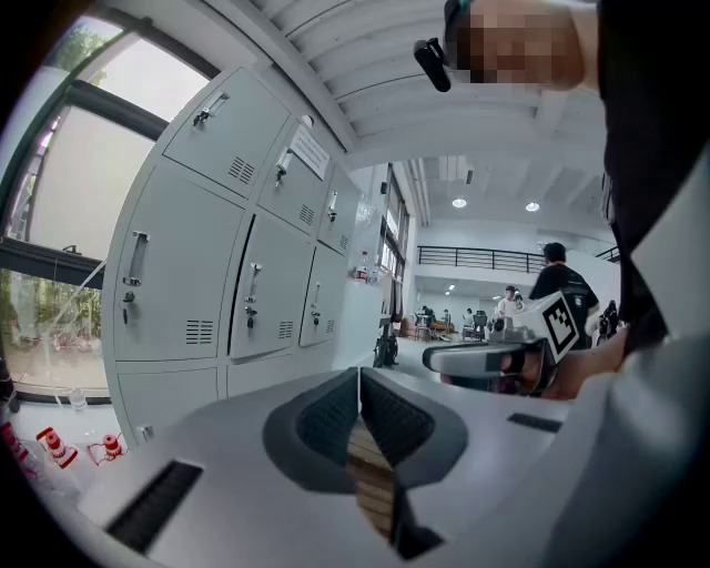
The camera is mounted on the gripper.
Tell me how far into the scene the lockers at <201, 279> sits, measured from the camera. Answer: 327 millimeters.
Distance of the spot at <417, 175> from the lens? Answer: 4230 millimeters.
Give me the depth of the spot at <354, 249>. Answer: 1091 millimeters.
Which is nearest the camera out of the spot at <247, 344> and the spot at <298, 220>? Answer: The spot at <247, 344>.
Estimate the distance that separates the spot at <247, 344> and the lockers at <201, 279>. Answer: 227 millimeters.
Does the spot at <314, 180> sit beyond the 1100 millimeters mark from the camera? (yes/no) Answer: No.
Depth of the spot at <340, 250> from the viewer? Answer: 867 millimeters.
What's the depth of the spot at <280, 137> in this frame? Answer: 457 millimeters.
